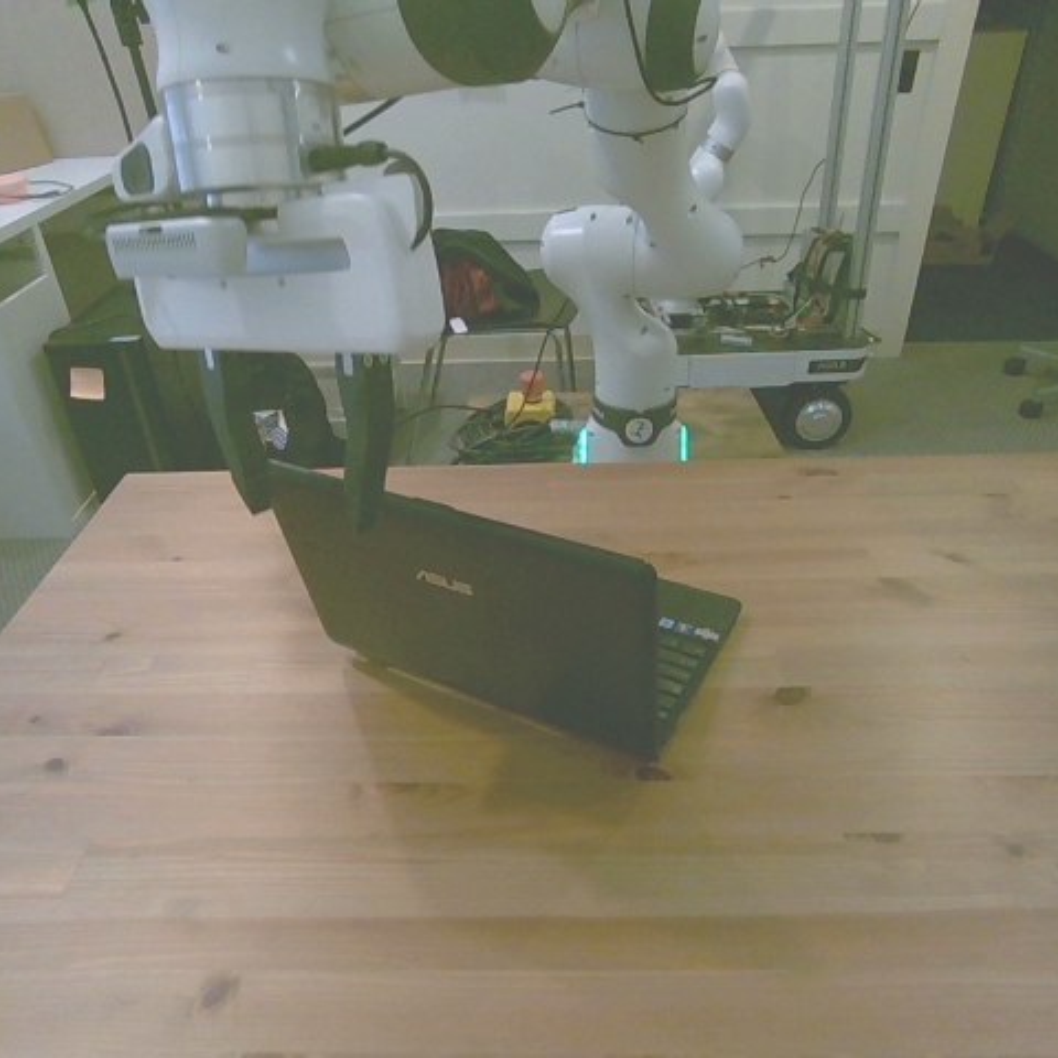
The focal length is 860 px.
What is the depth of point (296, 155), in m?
0.403
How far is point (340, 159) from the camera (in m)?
0.400
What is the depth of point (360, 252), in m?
0.394
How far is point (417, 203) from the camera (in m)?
0.388
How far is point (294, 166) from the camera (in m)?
0.404
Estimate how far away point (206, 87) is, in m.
0.386
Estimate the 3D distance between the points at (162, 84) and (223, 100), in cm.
3.6
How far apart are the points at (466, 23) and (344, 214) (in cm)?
11.2
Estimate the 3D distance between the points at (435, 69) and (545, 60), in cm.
5.8
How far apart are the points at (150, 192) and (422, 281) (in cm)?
15.7
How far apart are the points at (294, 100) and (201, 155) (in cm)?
5.0
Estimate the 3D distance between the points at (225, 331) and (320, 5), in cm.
16.5
